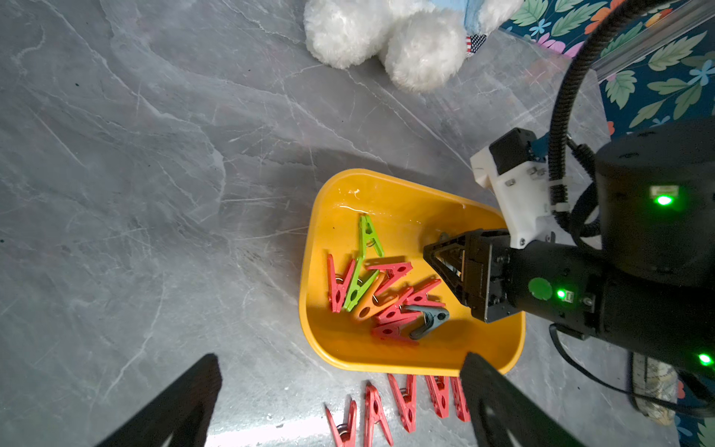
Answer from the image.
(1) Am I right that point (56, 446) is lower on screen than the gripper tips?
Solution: Yes.
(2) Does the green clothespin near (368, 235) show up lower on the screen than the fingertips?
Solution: No.
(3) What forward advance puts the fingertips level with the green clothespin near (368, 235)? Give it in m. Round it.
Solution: 0.19 m ahead.
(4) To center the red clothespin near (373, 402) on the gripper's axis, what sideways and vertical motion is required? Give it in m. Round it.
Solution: The in-plane displacement from the gripper axis to the red clothespin near (373, 402) amounts to 0.03 m to the right and 0.18 m down.
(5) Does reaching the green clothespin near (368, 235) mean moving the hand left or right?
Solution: Right, I think.
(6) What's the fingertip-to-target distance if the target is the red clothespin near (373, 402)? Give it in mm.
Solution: 206 mm in a straight line.
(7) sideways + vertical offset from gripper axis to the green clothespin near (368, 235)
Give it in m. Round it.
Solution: Go 0.03 m to the right and 0.05 m down.
